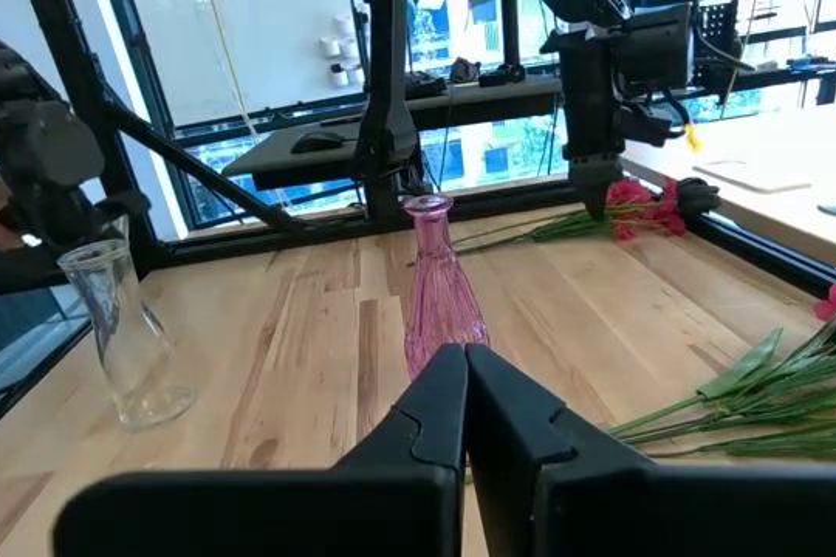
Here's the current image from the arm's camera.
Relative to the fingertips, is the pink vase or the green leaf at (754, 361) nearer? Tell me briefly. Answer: Closer one's the pink vase.
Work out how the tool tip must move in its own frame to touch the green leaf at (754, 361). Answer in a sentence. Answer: It's 9.2 inches to the right, 5.0 inches down and 8.8 inches forward.
